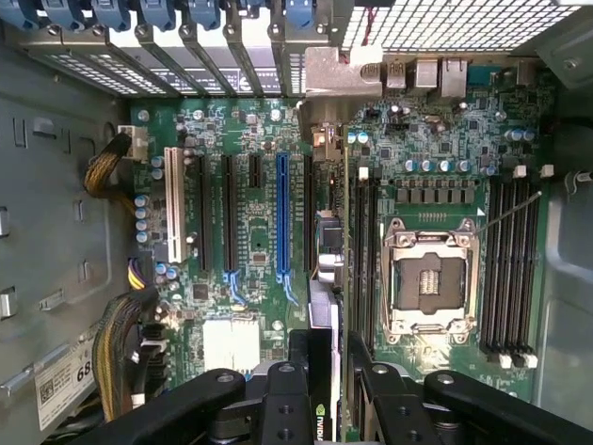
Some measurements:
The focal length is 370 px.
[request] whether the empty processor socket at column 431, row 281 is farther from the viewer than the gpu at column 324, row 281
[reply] Yes.
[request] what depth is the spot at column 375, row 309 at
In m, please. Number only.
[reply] 0.294
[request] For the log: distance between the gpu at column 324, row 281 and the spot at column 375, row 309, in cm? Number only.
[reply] 14.5
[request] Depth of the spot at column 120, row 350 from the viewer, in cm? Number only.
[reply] 21.9
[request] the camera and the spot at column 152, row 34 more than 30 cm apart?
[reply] No.
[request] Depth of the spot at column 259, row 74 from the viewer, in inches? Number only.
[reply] 8.9
